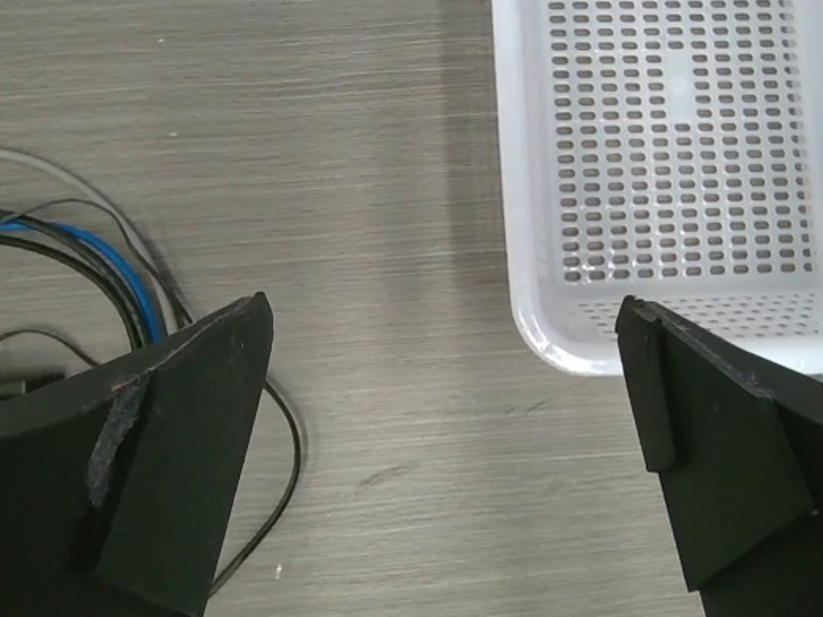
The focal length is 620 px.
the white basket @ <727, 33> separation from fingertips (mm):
365
